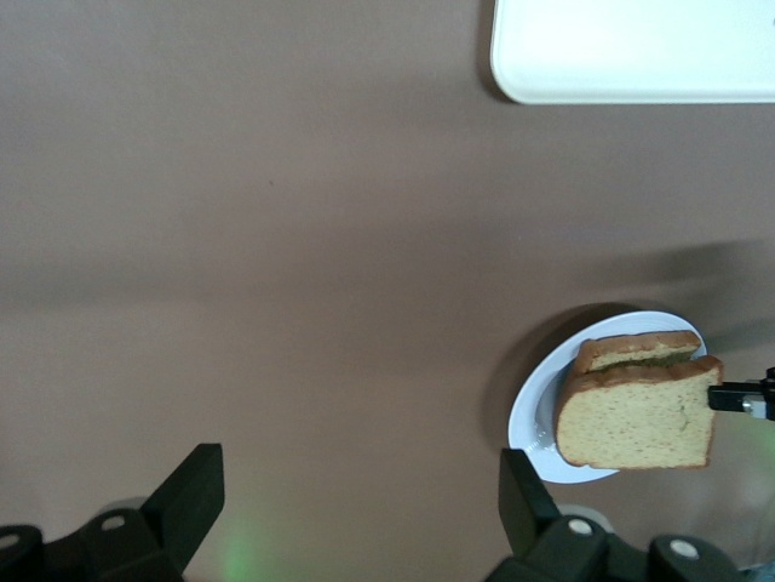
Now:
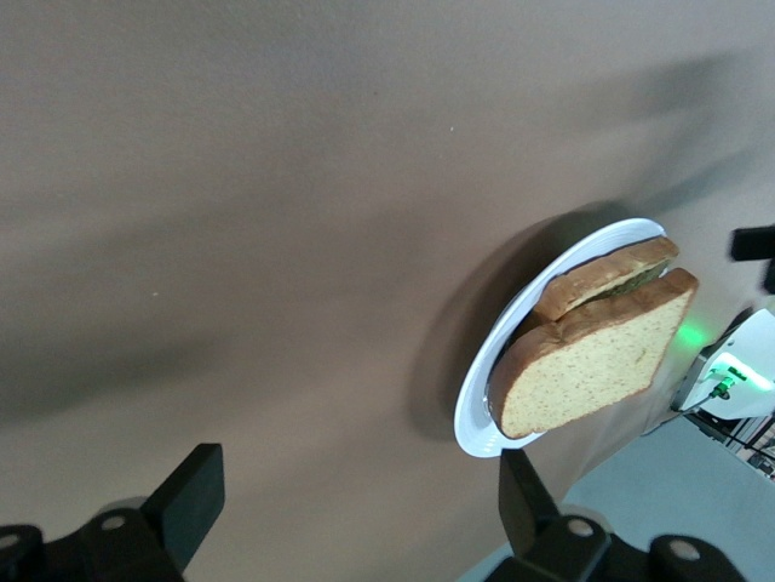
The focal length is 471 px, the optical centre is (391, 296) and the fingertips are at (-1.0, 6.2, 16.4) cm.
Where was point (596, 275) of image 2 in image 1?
[621, 345]
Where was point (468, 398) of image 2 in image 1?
[523, 412]
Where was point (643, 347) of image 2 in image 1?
[685, 415]
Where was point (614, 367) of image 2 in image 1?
[656, 426]
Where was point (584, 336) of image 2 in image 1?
[618, 384]
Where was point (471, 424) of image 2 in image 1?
[526, 436]
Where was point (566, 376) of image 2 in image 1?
[608, 417]
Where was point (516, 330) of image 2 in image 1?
[562, 375]
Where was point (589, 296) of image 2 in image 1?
[615, 358]
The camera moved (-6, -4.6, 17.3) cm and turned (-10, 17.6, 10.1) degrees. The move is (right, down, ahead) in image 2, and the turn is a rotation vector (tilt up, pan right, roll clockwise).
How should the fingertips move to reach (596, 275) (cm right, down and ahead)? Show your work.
In image 1: (621, 345)
Lens distortion: small
With the camera's turn undone = (621, 345) rotated by (10, -17.6, -10.1) degrees = (459, 236)
Parallax in x = 459 - 596 = -137 px
Pixels from centre = 459 - 391 = 68 px
Depth = (focal length · move right - pixels from centre · move ahead) / parallax = (471 · (-6) - 68 · 17.3) / (-137) = (-2826 - 1176.4) / (-137) = -4002.4 / (-137) = 29.2 cm
Right of the camera = (x - centre x) · depth / focal length = (596 - 391) · 29.2 / 471 = 12.7 cm
Down from the camera = (y - centre y) · depth / focal length = (275 - 296) · 29.2 / 471 = -1.3 cm
From the fingertips = (right, down, depth) - fingertips = (12.7, -1.3, 29.2) - (-1.0, 6.2, 16.4) = (13.7, -7.5, 12.8) cm
Would the fingertips close on that exact spot? no
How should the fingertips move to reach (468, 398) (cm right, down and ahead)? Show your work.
In image 1: (523, 412)
Lens distortion: small
With the camera's turn undone = (523, 412) rotated by (10, -17.6, -10.1) degrees = (384, 314)
Parallax in x = 384 - 468 = -84 px
Pixels from centre = 384 - 391 = -7 px
Depth = (focal length · move right - pixels from centre · move ahead) / parallax = (471 · (-6) - (-7) · 17.3) / (-84) = (-2826 - (-121.1)) / (-84) = -2704.9 / (-84) = 32.2 cm
Right of the camera = (x - centre x) · depth / focal length = (468 - 391) · 32.2 / 471 = 5.3 cm
Down from the camera = (y - centre y) · depth / focal length = (398 - 296) · 32.2 / 471 = 7.0 cm
From the fingertips = (right, down, depth) - fingertips = (5.3, 7.0, 32.2) - (-1.0, 6.2, 16.4) = (6.3, 0.8, 15.8) cm
Would the fingertips close on that exact spot? no
